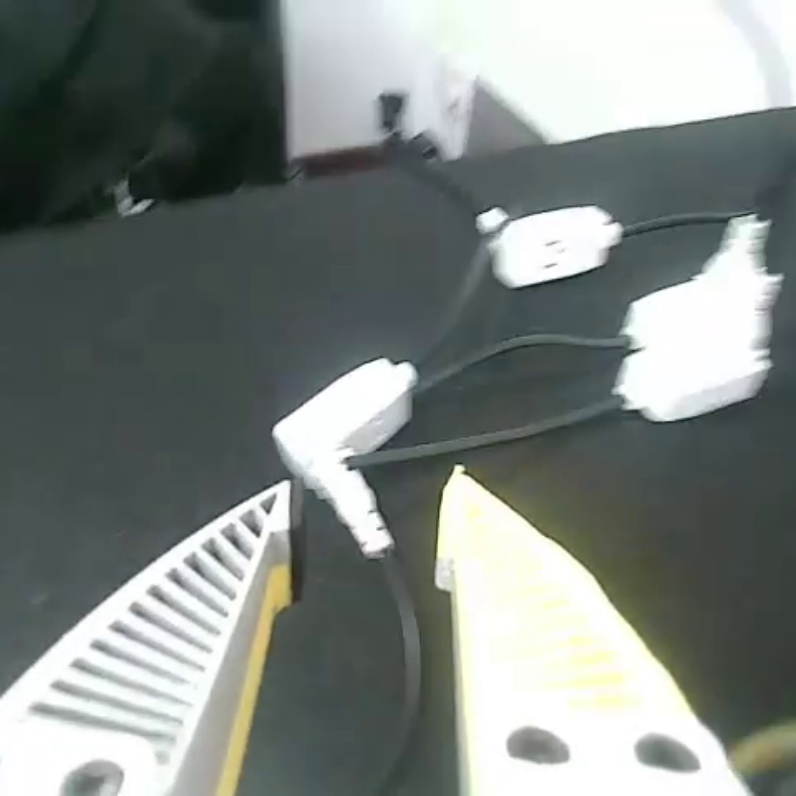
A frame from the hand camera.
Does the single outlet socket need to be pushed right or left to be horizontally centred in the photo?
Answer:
left
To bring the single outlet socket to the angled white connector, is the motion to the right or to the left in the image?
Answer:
left
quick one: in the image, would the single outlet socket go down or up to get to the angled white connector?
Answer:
down
